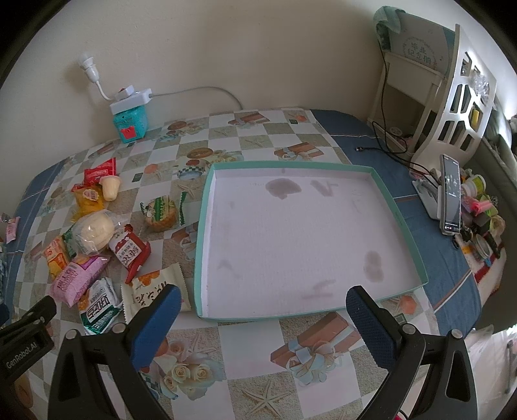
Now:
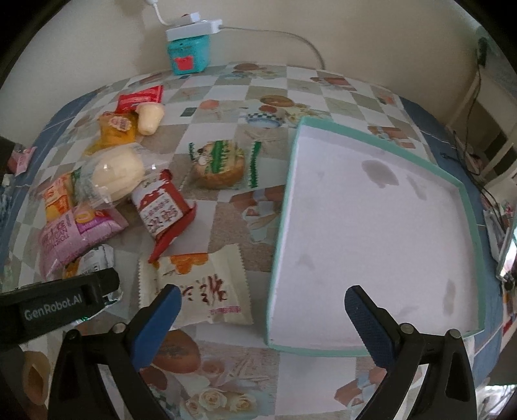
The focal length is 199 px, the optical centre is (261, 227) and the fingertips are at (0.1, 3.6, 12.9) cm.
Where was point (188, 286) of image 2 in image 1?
[150, 292]
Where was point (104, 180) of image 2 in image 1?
[90, 237]
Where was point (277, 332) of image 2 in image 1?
[211, 313]
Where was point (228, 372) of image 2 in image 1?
[187, 349]
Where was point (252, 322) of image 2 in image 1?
[190, 308]
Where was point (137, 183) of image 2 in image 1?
[111, 236]
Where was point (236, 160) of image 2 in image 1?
[169, 209]
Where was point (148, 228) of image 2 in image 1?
[123, 263]
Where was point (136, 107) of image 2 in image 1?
[99, 180]
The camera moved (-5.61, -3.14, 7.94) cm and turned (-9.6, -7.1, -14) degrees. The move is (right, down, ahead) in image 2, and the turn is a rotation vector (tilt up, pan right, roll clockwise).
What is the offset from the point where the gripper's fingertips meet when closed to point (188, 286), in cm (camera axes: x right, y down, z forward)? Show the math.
Same point in image 1: (150, 292)
Lens distortion: significant, but it mostly cancels in the depth
Without the rotation = (150, 292) rotated by (9.6, 7.1, 14) degrees = (175, 231)
Parallax in y = 231 - 286 = -55 px
Pixels from centre = 231 - 227 = 4 px
Depth = (focal length · move down - pixels from centre · move ahead) / parallax = (199 · (-3.14) - 4 · 7.94) / (-55) = (-624.86 - 31.76) / (-55) = -656.62 / (-55) = 11.9 cm
Right of the camera ≈ -4.8 cm
Down from the camera ≈ 3.8 cm
From the fingertips = (right, down, depth) - fingertips = (-4.8, 3.8, 11.9) - (0.1, 3.6, 12.9) = (-4.9, 0.2, -1.0) cm
Between the fingers? maybe
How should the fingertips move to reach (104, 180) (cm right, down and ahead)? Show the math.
Same point in image 1: (90, 237)
Lens distortion: too large to triangulate
Estimated depth ≈ 12.6 cm
Right of the camera ≈ -13.4 cm
Down from the camera ≈ -4.0 cm
From the fingertips = (right, down, depth) - fingertips = (-13.4, -4.0, 12.6) - (0.1, 3.6, 12.9) = (-13.5, -7.6, -0.3) cm
Between the fingers? no
